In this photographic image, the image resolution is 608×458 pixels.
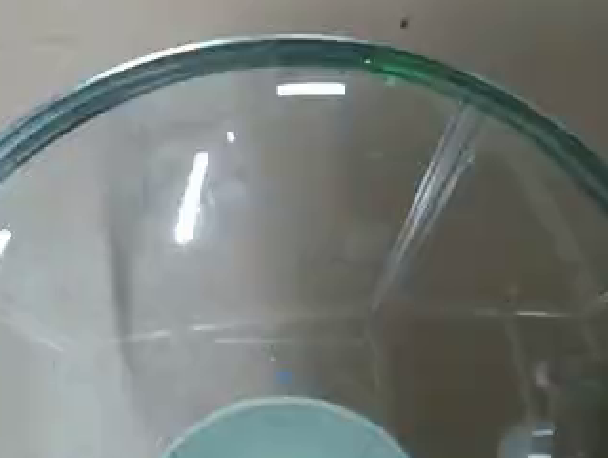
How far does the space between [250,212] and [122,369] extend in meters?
0.089

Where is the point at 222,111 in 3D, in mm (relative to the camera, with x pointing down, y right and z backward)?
(-48, -34, -314)

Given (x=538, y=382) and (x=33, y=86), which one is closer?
(x=538, y=382)

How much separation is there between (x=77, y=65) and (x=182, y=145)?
5.4cm

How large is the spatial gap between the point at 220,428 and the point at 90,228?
18.4 cm

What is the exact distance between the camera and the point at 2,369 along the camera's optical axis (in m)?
0.322

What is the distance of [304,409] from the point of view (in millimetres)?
157

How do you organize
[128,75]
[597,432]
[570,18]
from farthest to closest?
[570,18] > [597,432] > [128,75]

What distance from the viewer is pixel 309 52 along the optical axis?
0.663 ft

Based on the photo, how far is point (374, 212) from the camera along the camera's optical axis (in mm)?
304

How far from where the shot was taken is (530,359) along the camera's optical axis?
29.8 cm

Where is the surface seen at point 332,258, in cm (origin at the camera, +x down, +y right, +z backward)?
(1.3, 1.2, -30.6)

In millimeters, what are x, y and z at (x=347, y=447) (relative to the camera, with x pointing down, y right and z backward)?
(45, 9, -150)

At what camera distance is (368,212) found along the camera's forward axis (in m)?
0.304

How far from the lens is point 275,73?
8.13 inches

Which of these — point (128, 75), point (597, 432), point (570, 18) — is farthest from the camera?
point (570, 18)

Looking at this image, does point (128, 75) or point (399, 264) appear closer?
point (128, 75)

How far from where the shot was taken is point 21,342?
12.68 inches

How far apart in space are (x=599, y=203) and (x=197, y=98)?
17.2 cm

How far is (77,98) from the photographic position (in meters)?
0.196

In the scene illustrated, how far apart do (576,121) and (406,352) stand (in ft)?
0.400

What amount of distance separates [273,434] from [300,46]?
10.4cm
